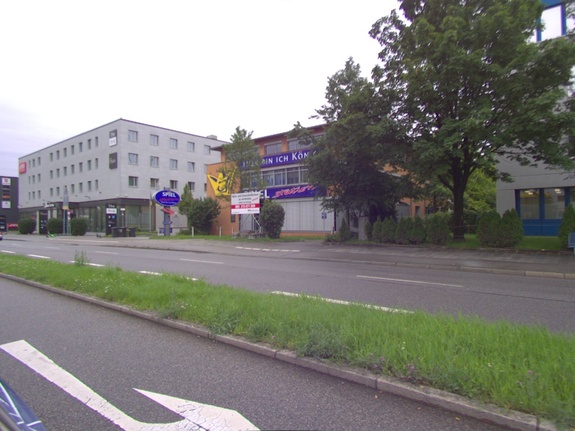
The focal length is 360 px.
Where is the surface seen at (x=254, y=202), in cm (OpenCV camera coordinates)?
(-239, -95, 2590)

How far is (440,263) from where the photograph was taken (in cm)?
1272

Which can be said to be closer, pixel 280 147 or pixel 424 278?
pixel 424 278

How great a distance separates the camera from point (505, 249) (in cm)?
1532

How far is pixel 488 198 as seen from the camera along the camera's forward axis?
41.2 m

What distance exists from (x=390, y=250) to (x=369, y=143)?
5171 mm

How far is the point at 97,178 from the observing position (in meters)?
52.9

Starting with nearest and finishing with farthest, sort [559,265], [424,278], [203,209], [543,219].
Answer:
1. [424,278]
2. [559,265]
3. [543,219]
4. [203,209]

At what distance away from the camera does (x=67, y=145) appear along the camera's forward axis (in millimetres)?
60320

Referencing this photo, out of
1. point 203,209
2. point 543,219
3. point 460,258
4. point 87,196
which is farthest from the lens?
point 87,196

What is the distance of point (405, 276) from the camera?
10655mm

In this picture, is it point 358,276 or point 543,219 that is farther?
point 543,219

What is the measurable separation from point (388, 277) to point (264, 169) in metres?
26.3

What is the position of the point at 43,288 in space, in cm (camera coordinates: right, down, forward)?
(-539, 156, 795)

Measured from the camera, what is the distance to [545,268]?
11.1 metres

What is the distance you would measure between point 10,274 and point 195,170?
49.2 meters

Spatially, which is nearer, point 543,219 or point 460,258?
point 460,258

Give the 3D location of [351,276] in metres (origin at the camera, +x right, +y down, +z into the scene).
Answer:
(1.93, 1.76, 10.72)

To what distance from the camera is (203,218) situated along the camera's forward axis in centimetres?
3701

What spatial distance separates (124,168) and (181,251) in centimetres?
3243

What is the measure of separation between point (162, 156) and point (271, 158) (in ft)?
83.7

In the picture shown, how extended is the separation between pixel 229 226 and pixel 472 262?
28.9 meters

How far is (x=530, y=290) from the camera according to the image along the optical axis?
8.22 metres
